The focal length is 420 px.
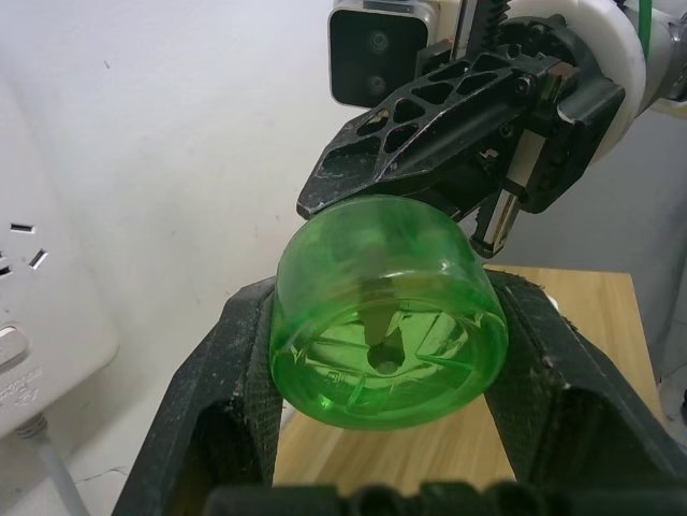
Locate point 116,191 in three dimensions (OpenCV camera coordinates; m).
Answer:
(-0.142, -0.040, 0.264)

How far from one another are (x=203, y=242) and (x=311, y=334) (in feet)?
0.948

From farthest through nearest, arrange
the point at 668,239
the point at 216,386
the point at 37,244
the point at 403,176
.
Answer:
the point at 668,239, the point at 37,244, the point at 403,176, the point at 216,386

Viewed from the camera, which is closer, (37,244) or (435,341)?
(435,341)

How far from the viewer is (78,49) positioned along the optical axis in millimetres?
237

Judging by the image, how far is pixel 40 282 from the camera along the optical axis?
189 millimetres

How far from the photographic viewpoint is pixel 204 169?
1.097 ft

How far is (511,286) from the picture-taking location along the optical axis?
0.268ft

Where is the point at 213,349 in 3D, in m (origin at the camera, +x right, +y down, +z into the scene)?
(-0.021, 0.016, 0.069)

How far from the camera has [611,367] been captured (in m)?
0.064

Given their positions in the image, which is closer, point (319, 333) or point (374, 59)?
point (319, 333)

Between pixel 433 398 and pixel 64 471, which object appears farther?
pixel 64 471

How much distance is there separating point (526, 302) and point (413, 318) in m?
0.022

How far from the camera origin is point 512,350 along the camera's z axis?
2.88 inches

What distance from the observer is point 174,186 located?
30.8 cm

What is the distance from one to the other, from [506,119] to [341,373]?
8.0 cm

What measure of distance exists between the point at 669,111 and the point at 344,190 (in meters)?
0.171

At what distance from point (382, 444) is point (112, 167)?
0.954 ft

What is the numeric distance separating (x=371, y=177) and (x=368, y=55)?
82 mm

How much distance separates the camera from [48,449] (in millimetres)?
223

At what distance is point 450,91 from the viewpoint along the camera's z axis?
108 mm

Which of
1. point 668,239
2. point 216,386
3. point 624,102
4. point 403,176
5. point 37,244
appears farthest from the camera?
point 668,239

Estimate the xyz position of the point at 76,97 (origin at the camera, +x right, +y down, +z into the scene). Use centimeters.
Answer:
(-15.1, -8.9, 23.7)
